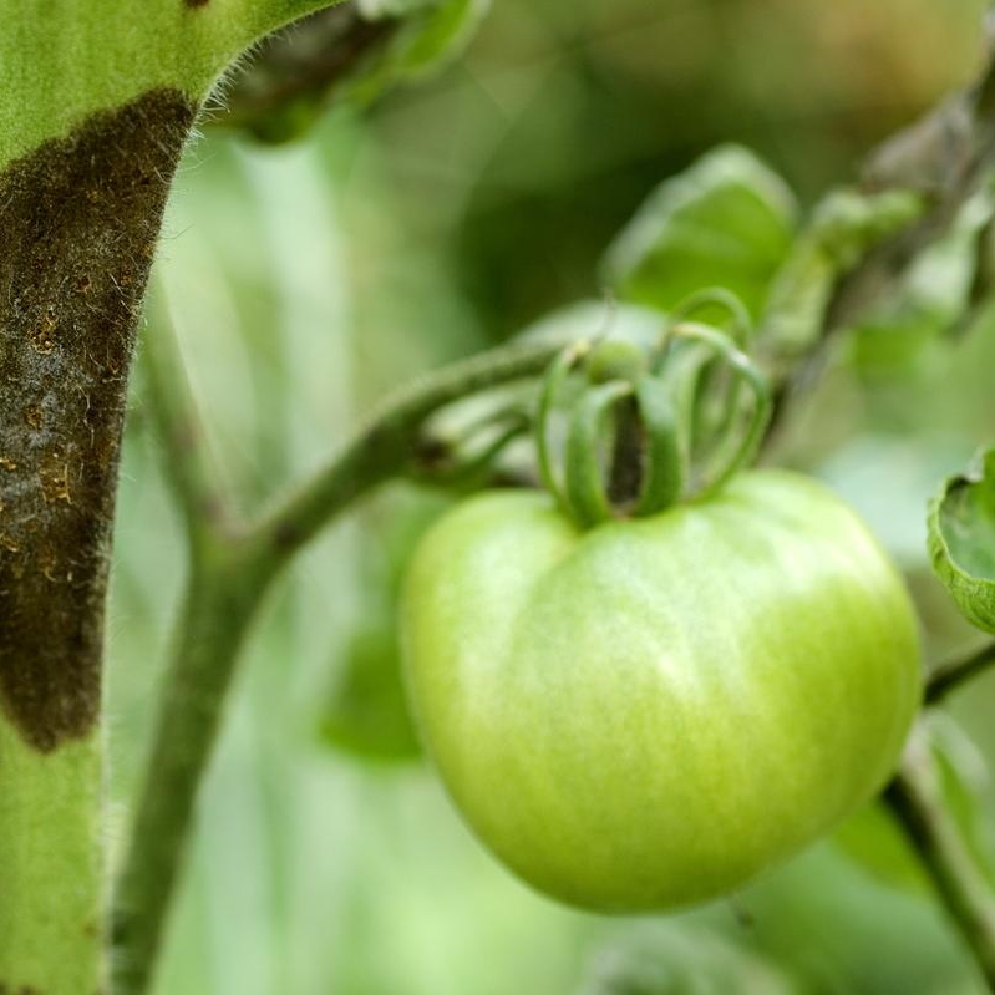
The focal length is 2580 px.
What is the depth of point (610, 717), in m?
0.278
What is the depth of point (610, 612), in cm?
28.2
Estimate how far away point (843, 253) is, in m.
0.345
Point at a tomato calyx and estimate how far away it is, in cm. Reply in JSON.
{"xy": [656, 412], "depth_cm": 29.3}
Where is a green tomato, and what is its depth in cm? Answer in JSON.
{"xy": [659, 685], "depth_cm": 27.7}
